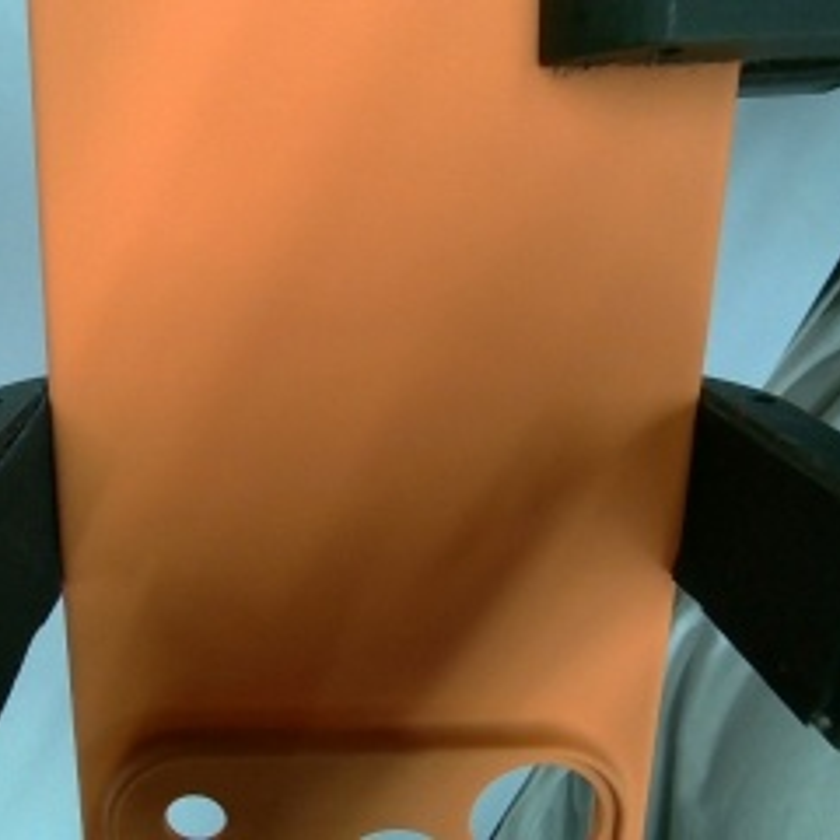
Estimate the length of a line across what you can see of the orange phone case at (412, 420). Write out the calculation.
Real size ≈ 6.9 cm
Edge pixels: (54, 420), (691, 420)
Size in the image = 691 − 54 = 637 px
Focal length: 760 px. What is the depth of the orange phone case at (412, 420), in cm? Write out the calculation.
Depth = focal length × real size ÷ size in the image = 760 × 6.9 ÷ 637 = 8.2 cm
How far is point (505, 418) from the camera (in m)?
0.08
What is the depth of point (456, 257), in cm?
7.7
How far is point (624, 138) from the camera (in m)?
0.07
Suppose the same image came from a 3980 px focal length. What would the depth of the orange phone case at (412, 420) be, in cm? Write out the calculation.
Depth = focal length × real size ÷ size in the image = 3980 × 6.9 ÷ 637 = 43.1 cm
